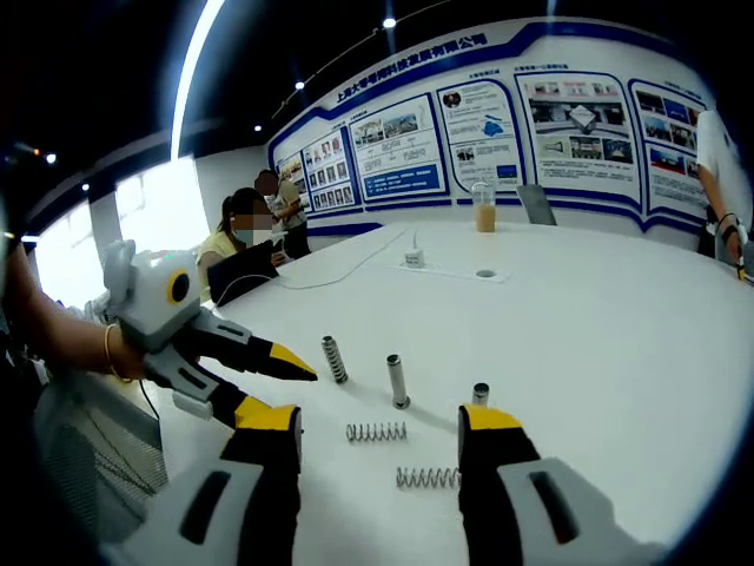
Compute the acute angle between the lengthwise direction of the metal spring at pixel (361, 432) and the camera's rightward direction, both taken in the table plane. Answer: 4°
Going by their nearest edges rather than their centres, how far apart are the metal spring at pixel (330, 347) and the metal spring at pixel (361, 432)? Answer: 0.068 m
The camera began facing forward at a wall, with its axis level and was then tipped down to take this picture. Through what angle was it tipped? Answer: 21°
